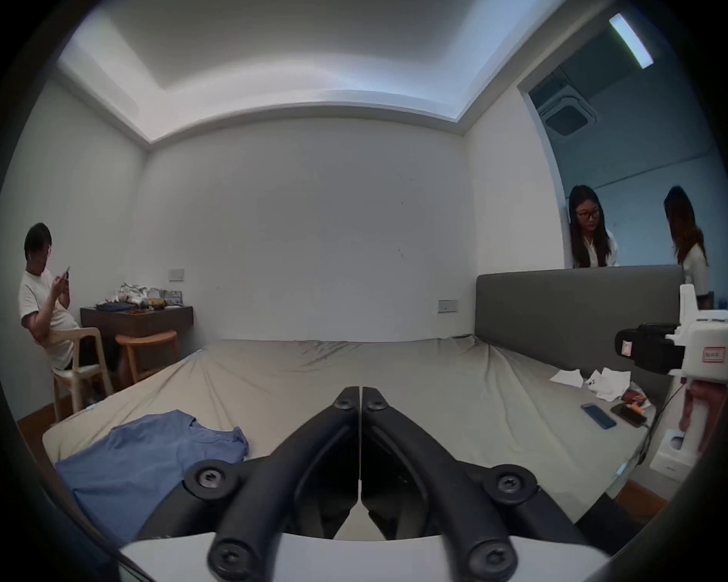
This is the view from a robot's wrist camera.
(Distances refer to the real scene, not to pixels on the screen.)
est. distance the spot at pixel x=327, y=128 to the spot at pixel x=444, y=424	206.5 centimeters
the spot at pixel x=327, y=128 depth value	148.7 centimeters
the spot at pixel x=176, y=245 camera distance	133.7 centimeters
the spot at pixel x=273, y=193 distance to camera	144.0 centimeters
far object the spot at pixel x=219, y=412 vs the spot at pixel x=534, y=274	the spot at pixel x=534, y=274
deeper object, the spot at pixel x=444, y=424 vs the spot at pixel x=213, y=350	the spot at pixel x=213, y=350
